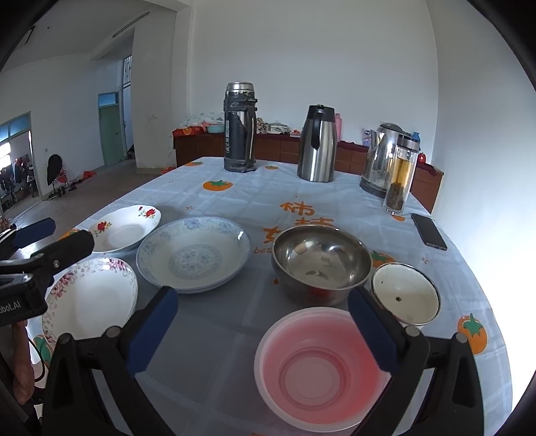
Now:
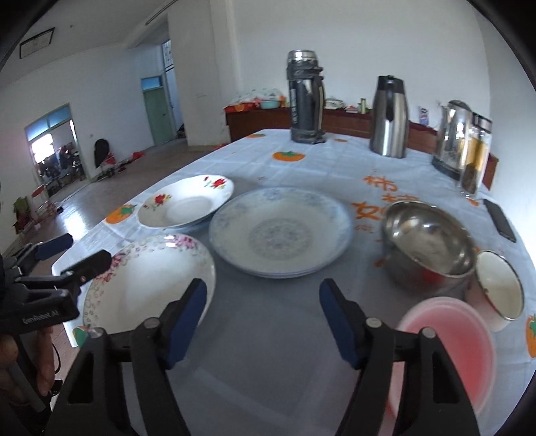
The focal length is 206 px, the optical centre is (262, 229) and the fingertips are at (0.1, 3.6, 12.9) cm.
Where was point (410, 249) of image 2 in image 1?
[300, 267]
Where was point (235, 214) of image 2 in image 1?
[160, 241]
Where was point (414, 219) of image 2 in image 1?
[309, 240]
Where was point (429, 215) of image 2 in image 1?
[325, 236]
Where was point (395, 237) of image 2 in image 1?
[288, 258]
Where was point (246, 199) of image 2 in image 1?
[169, 228]
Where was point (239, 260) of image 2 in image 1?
[158, 280]
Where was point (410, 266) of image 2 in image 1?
[292, 282]
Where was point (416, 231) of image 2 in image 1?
[312, 251]
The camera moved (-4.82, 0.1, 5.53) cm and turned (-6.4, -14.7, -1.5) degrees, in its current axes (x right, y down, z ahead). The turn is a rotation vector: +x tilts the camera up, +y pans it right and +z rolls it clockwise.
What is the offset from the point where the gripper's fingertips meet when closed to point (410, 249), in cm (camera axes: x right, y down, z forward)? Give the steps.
In image 1: (300, 267)
Lens distortion: too large to triangulate
Depth ≈ 19.1 cm
Right of the camera ≈ 17.1 cm
Down from the camera ≈ 2.3 cm
From the fingertips = (right, down, depth) − fingertips = (17.1, 2.3, 19.1) − (0.1, 3.6, 12.9) = (17.0, -1.3, 6.2) cm
Between the fingers? no
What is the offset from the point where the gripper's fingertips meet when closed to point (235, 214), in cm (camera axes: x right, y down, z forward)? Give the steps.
In image 1: (160, 241)
Lens distortion: too large to triangulate
Depth ≈ 29.2 cm
Right of the camera = (x − centre x) × depth ÷ focal length = (235 − 262) × 29.2 ÷ 206 = -3.8 cm
Down from the camera = (y − centre y) × depth ÷ focal length = (214 − 229) × 29.2 ÷ 206 = -2.1 cm
From the fingertips = (right, down, depth) − fingertips = (-3.8, -2.1, 29.2) − (0.1, 3.6, 12.9) = (-3.9, -5.7, 16.3) cm
Between the fingers? no
